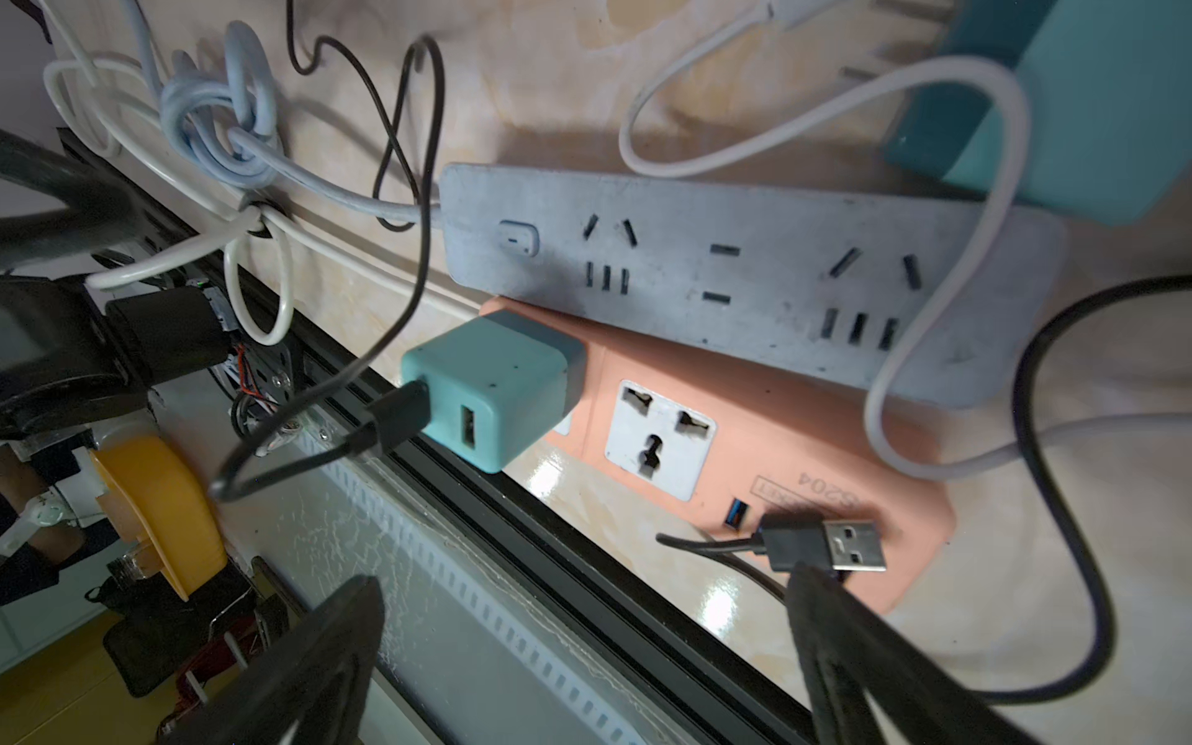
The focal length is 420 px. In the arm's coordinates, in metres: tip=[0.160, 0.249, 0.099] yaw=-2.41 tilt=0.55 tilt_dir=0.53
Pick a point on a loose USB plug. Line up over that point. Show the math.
Loose USB plug: at (840, 544)
Spot straight below the gripper: (675, 465)
Offset right in the picture ≈ 0.050 m
Offset up in the picture ≈ -0.004 m
Picture right, in the arm's axes = (cos(yaw), sin(yaw)) = (cos(-2.41), sin(-2.41)) = (-0.744, -0.668)
Picture up, in the arm's axes = (-sin(yaw), cos(yaw)) = (0.668, -0.744)
Move = offset right * picture right + offset up * picture up = 0.050 * (-0.744, -0.668) + (-0.004) * (0.668, -0.744) = (-0.040, -0.030) m
Target = tip + move = (0.160, 0.249) + (-0.040, -0.030) = (0.120, 0.219) m
Length of the move = sqrt((-0.040)^2 + (-0.030)^2) = 0.050 m
Lined up before moving (within 0.02 m)? 0.050 >= 0.02, so no
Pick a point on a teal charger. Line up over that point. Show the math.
Teal charger: at (490, 393)
Spot straight below the gripper: (675, 465)
Offset right in the picture ≈ -0.039 m
Offset up in the picture ≈ 0.034 m
Picture right, in the arm's axes = (cos(yaw), sin(yaw)) = (cos(-2.41), sin(-2.41)) = (-0.744, -0.668)
Picture up, in the arm's axes = (-sin(yaw), cos(yaw)) = (0.668, -0.744)
Move = offset right * picture right + offset up * picture up = -0.039 * (-0.744, -0.668) + 0.034 * (0.668, -0.744) = (0.052, 0.001) m
Target = tip + move = (0.160, 0.249) + (0.052, 0.001) = (0.212, 0.250) m
Length of the move = sqrt(0.052^2 + 0.001^2) = 0.052 m
Lined up before moving (within 0.02 m)? 0.052 >= 0.02, so no
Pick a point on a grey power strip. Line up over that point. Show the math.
Grey power strip: at (740, 277)
Spot straight below the gripper: (675, 465)
Offset right in the picture ≈ 0.013 m
Offset up in the picture ≈ 0.061 m
Picture right, in the arm's axes = (cos(yaw), sin(yaw)) = (cos(-2.41), sin(-2.41)) = (-0.744, -0.668)
Picture up, in the arm's axes = (-sin(yaw), cos(yaw)) = (0.668, -0.744)
Move = offset right * picture right + offset up * picture up = 0.013 * (-0.744, -0.668) + 0.061 * (0.668, -0.744) = (0.031, -0.054) m
Target = tip + move = (0.160, 0.249) + (0.031, -0.054) = (0.191, 0.195) m
Length of the move = sqrt(0.031^2 + (-0.054)^2) = 0.062 m
Lined up before moving (within 0.02 m)? 0.062 >= 0.02, so no
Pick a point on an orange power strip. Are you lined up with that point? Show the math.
Orange power strip: at (808, 464)
Spot straight below the gripper: (675, 465)
Offset right in the picture ≈ 0.039 m
Offset up in the picture ≈ 0.013 m
Picture right, in the arm's axes = (cos(yaw), sin(yaw)) = (cos(-2.41), sin(-2.41)) = (-0.744, -0.668)
Picture up, in the arm's axes = (-sin(yaw), cos(yaw)) = (0.668, -0.744)
Move = offset right * picture right + offset up * picture up = 0.039 * (-0.744, -0.668) + 0.013 * (0.668, -0.744) = (-0.020, -0.036) m
Target = tip + move = (0.160, 0.249) + (-0.020, -0.036) = (0.140, 0.213) m
Length of the move = sqrt((-0.020)^2 + (-0.036)^2) = 0.041 m
Lined up (within 0.02 m)? 0.041 >= 0.02, so no
